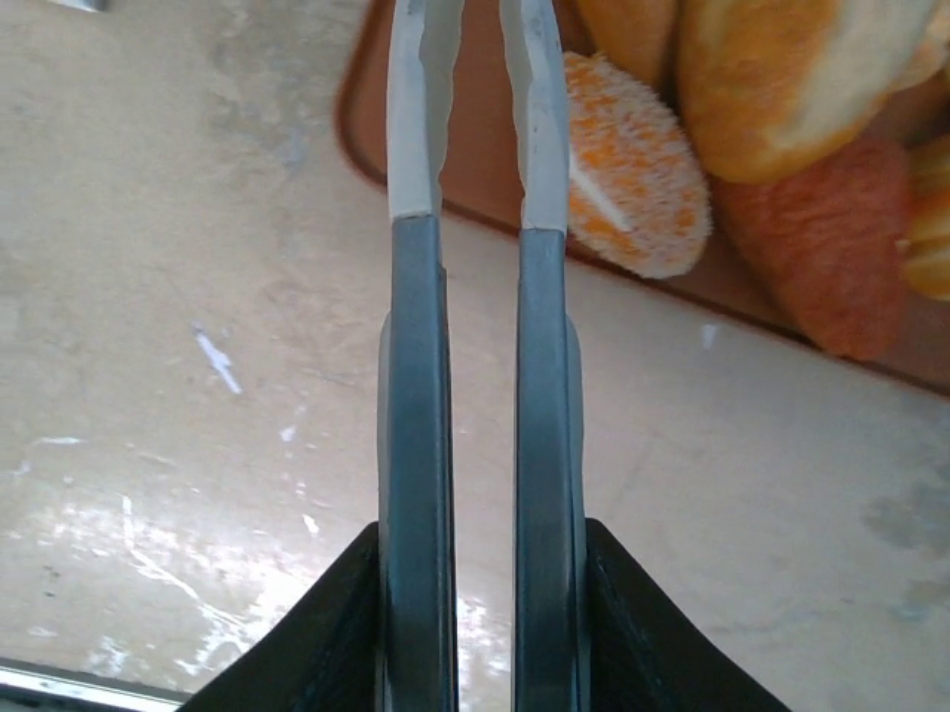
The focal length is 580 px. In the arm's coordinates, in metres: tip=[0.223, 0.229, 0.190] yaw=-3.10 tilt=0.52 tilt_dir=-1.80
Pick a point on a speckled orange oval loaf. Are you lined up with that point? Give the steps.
Speckled orange oval loaf: pixel (639, 184)
Where the gripper would land: (484, 550)
Offset right in the picture ~ 0.085 m
Offset up in the picture ~ 0.104 m
Picture right, in the arm's axes = (cos(yaw), sin(yaw)) = (cos(-3.10), sin(-3.10)) = (-0.999, -0.042)
Picture up, in the arm's axes = (-sin(yaw), cos(yaw)) = (0.042, -0.999)
Move = offset right * picture right + offset up * picture up = 0.085 * (-0.999, -0.042) + 0.104 * (0.042, -0.999) = (-0.081, -0.107) m
Target = tip + move = (0.223, 0.229) + (-0.081, -0.107) = (0.142, 0.122) m
Distance to move = sqrt((-0.081)**2 + (-0.107)**2) = 0.134 m
Lined up (within 0.02 m)? 0.134 >= 0.02, so no
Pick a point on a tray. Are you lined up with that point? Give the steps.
Tray: pixel (480, 177)
Where the gripper would land: (484, 550)
Offset right in the picture ~ 0.026 m
Offset up in the picture ~ 0.120 m
Picture right, in the arm's axes = (cos(yaw), sin(yaw)) = (cos(-3.10), sin(-3.10)) = (-0.999, -0.042)
Picture up, in the arm's axes = (-sin(yaw), cos(yaw)) = (0.042, -0.999)
Move = offset right * picture right + offset up * picture up = 0.026 * (-0.999, -0.042) + 0.120 * (0.042, -0.999) = (-0.021, -0.121) m
Target = tip + move = (0.223, 0.229) + (-0.021, -0.121) = (0.202, 0.108) m
Distance to move = sqrt((-0.021)**2 + (-0.121)**2) = 0.123 m
Lined up (within 0.02 m)? 0.123 >= 0.02, so no
